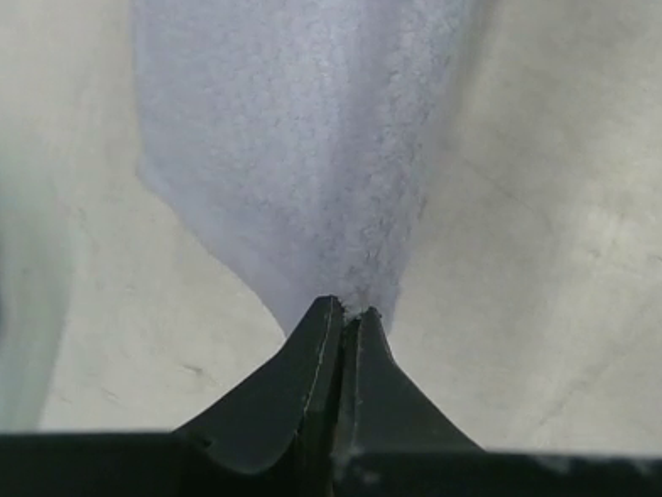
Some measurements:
Along the camera's viewing axis, the surface at (76,256) is 30.2 cm out.
Measured from the camera, the surface at (309,362) is 10.7 cm away.
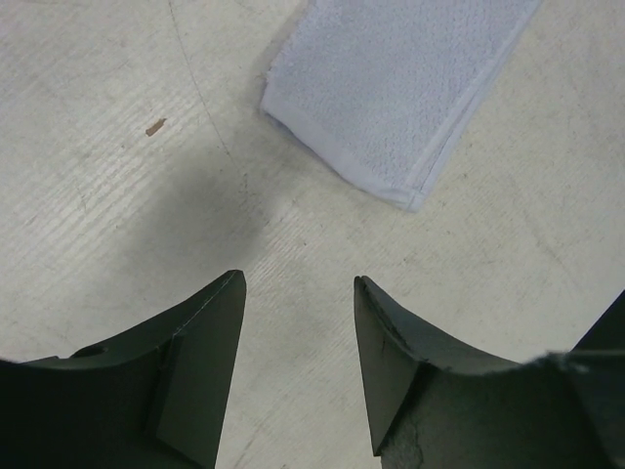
Along the camera's viewing axis, the surface at (279,344) is 23.9 cm out.
Measured from the camera, the surface at (300,380) is 24.9 cm away.
